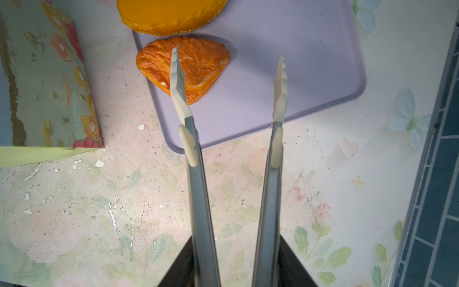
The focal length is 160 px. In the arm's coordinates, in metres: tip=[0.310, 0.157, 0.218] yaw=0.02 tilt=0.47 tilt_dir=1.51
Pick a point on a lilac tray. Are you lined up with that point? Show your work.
Lilac tray: at (303, 30)
Going straight down, the gripper lands at: (227, 180)
Error right in the image ≈ 0.142 m
Error up in the image ≈ 0.257 m
Image right, in the arm's axes = (cos(yaw), sin(yaw)) = (cos(0.02), sin(0.02)) = (1.000, 0.020)
Image up, in the arm's axes = (-sin(yaw), cos(yaw)) = (-0.020, 1.000)
Move = error right × image right + error up × image up = 0.142 × (1.000, 0.020) + 0.257 × (-0.020, 1.000) = (0.137, 0.260) m
Goal = tip + move = (0.310, 0.157) + (0.137, 0.260) = (0.447, 0.417) m
Length of the move = √(0.137² + 0.260²) = 0.294 m
Lined up (within 0.02 m)? 0.294 ≥ 0.02, so no
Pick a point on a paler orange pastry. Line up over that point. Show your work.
Paler orange pastry: at (204, 56)
Going straight down, the gripper lands at: (227, 180)
Error right in the image ≈ -0.034 m
Error up in the image ≈ 0.186 m
Image right, in the arm's axes = (cos(yaw), sin(yaw)) = (cos(0.02), sin(0.02)) = (1.000, 0.020)
Image up, in the arm's axes = (-sin(yaw), cos(yaw)) = (-0.020, 1.000)
Move = error right × image right + error up × image up = -0.034 × (1.000, 0.020) + 0.186 × (-0.020, 1.000) = (-0.038, 0.185) m
Goal = tip + move = (0.310, 0.157) + (-0.038, 0.185) = (0.272, 0.342) m
Length of the move = √((-0.038)² + 0.185²) = 0.189 m
Lined up to begin with (within 0.02 m)? 0.189 ≥ 0.02, so no
